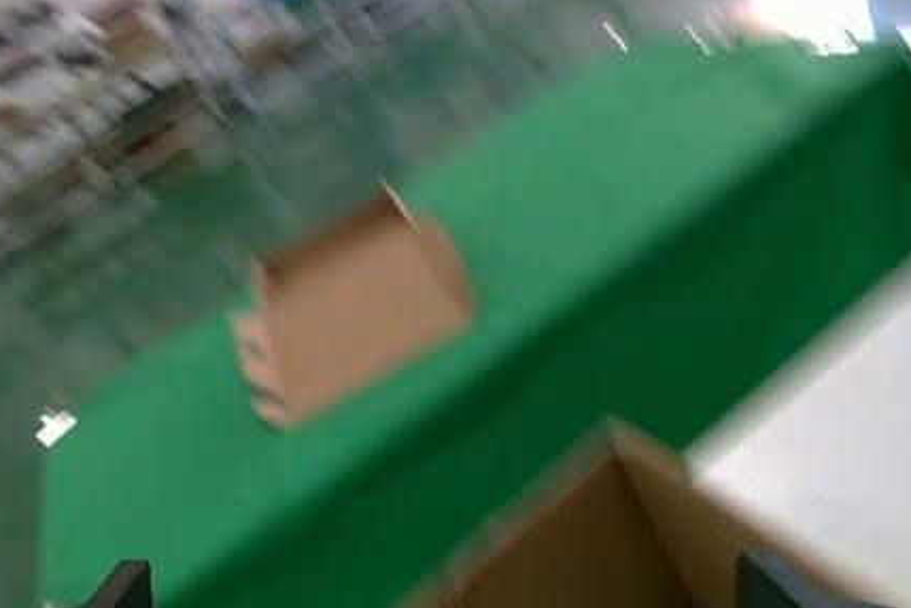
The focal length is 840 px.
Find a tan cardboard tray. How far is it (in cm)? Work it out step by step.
Location: (353, 305)
Edge pixels: (240, 362), (450, 241)
Size in the image = √((450 - 240)² + (362 - 241)²) = 242 px
Real size ≈ 29.8 cm
Distance from the camera = focal length · real size / size in the image = 840 · 29.8 / 242 = 103.4 cm
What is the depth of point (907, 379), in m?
0.552
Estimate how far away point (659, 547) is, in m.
0.440
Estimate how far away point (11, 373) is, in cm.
421.8
